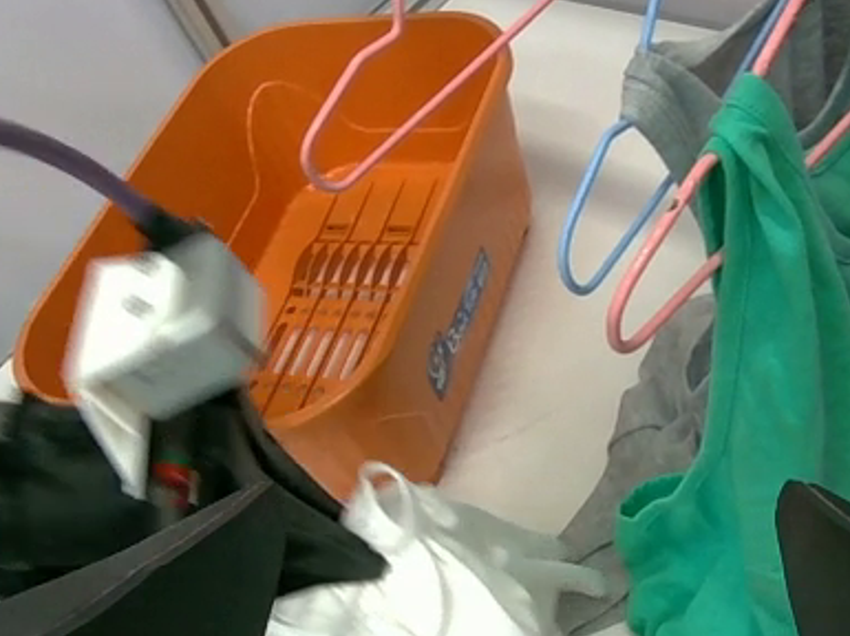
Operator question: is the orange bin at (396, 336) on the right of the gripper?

No

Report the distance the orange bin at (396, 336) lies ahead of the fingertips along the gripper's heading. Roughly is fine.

~262 mm

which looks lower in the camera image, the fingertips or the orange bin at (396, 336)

The fingertips

